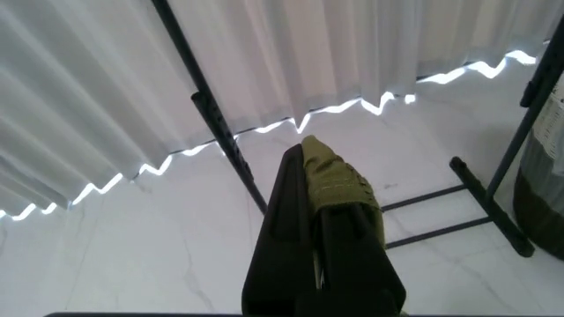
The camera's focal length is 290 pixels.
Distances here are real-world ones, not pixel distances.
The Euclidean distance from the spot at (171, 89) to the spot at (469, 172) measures 50 inches.
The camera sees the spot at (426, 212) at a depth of 41 inches.
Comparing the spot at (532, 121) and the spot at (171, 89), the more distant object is the spot at (171, 89).
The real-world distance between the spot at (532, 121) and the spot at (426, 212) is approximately 18 inches.
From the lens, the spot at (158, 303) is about 42 inches away.
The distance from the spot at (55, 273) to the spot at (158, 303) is 23 inches.
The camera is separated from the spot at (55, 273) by 50 inches.
